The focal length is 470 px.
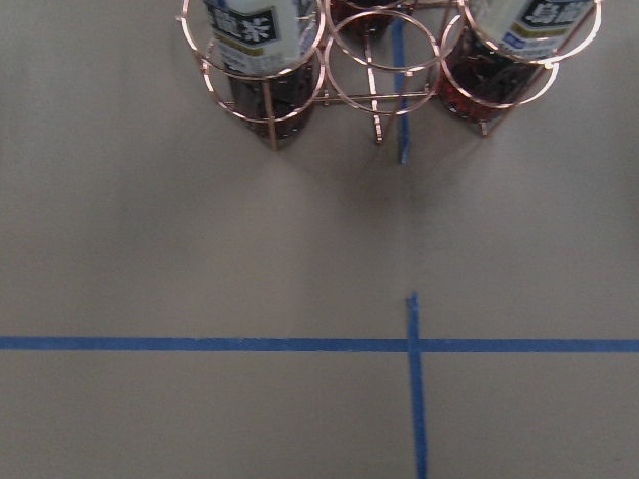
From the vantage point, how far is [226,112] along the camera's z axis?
39.6 cm

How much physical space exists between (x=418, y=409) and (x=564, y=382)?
0.373 feet

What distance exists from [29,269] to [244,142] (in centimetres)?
19.7

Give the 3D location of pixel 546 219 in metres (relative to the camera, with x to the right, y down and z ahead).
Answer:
(0.183, -0.016, 0.381)

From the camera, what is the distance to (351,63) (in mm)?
407

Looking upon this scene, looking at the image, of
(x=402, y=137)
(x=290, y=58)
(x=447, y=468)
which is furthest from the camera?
(x=402, y=137)

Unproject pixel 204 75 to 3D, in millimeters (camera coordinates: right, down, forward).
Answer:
(-95, -136, 392)

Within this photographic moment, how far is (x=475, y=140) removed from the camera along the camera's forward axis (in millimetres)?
394

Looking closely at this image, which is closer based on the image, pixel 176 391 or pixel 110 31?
pixel 176 391

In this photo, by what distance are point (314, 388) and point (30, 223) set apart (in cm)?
26.0

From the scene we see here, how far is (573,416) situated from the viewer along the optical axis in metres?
0.351

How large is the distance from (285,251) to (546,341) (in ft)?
0.699

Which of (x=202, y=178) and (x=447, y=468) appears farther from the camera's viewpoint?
(x=202, y=178)

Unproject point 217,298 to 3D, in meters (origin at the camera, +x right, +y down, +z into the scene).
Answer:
(-0.079, 0.046, 0.366)

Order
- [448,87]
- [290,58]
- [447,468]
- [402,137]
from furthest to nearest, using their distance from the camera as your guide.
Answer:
[402,137]
[448,87]
[447,468]
[290,58]

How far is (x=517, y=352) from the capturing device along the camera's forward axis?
1.182 feet

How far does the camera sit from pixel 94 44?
407 mm

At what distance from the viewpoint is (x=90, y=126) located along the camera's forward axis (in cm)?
39.3

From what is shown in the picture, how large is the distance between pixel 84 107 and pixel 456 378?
0.372 m

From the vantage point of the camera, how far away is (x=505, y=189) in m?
0.386

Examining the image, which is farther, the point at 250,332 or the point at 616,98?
the point at 616,98

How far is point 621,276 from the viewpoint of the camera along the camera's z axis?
37.3cm

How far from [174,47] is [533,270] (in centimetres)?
35.2
